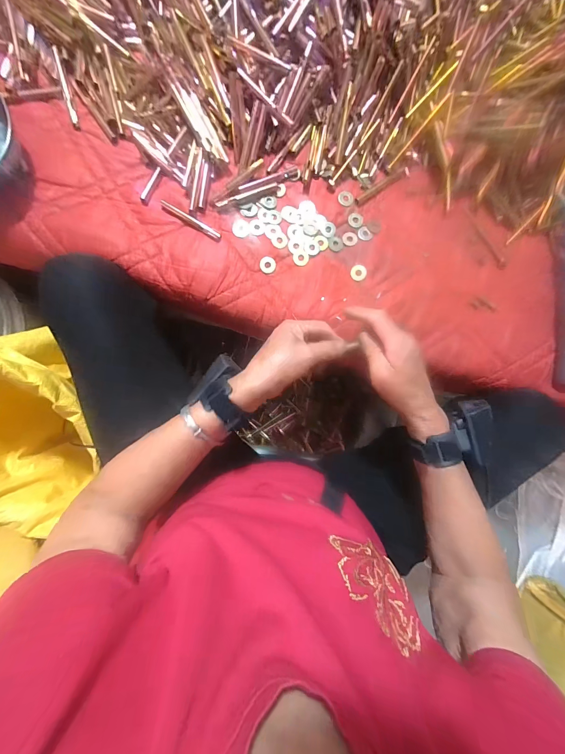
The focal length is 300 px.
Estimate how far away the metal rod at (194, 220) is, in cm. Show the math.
Endpoints: (160, 203), (221, 238)
Actual size: about 9.4 cm
Size in pixels = sqrt((221 - 160)^2 + (238 - 203)^2) = 70 px
Distance from the camera = focal length * actual size / size in pixels = 300 * 9.4 / 70 = 40.3 cm
